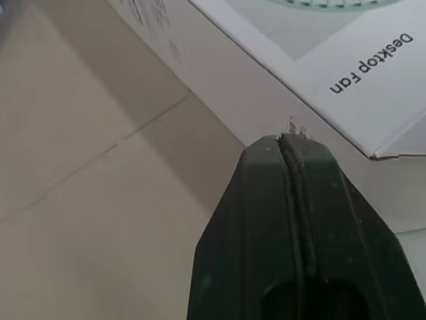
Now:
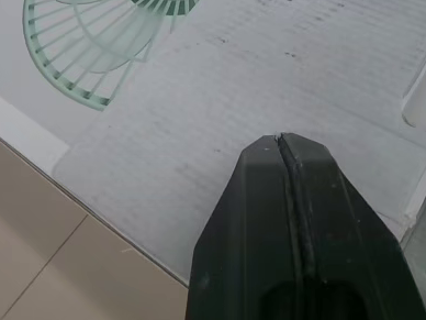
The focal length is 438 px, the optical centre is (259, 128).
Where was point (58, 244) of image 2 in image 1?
[152, 115]
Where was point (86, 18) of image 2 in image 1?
out of view
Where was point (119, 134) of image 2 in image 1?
[269, 9]
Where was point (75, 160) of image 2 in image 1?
[237, 15]
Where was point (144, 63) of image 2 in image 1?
out of view
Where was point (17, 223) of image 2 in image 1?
[122, 94]
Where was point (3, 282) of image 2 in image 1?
[104, 130]
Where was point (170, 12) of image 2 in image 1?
out of view
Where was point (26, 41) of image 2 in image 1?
out of view
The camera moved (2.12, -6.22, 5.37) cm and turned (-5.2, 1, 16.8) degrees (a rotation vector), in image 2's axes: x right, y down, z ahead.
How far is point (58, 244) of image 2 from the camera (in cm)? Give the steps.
Same point in image 1: (152, 115)
Lens distortion: small
Corrected for the turn = (152, 115) rotated by (5.2, -1, -16.8) degrees = (139, 108)
Parallax in y = 108 - 244 = -136 px
Pixels from centre = 108 - 128 = -20 px
Depth = (focal length · move down - pixels from centre · move ahead) / parallax = (438 · (-6.22) - (-20) · 5.37) / (-136) = (-2724.36 - (-107.4)) / (-136) = -2616.96 / (-136) = 19.2 cm
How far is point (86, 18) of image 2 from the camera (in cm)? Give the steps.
Same point in image 1: out of view, so can't triangulate
Depth ≈ 13.5 cm
